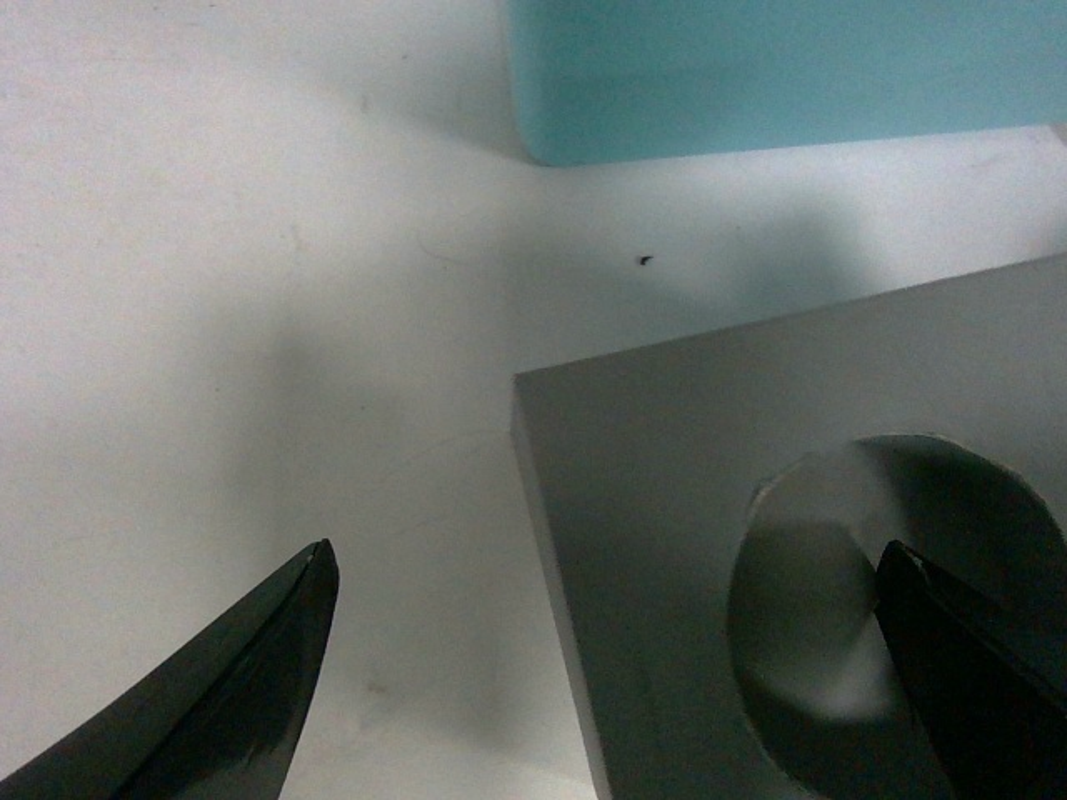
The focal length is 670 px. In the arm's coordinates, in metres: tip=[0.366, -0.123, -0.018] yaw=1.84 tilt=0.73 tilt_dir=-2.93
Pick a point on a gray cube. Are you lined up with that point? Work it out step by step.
Gray cube: at (667, 432)
Going straight down, the gripper lands at: (590, 549)
Error right in the picture ≈ 0.009 m
Error up in the picture ≈ 0.016 m
Picture right, in the arm's axes = (cos(yaw), sin(yaw)) = (cos(1.84), sin(1.84)) = (-0.266, 0.964)
Picture up, in the arm's axes = (-sin(yaw), cos(yaw)) = (-0.964, -0.266)
Move = error right × picture right + error up × picture up = 0.009 × (-0.266, 0.964) + 0.016 × (-0.964, -0.266) = (-0.018, 0.004) m
Goal = tip + move = (0.366, -0.123) + (-0.018, 0.004) = (0.348, -0.119) m
Distance to move = √((-0.018)² + 0.004²) = 0.018 m
Lined up (within 0.02 m)? 0.018 < 0.02, so yes
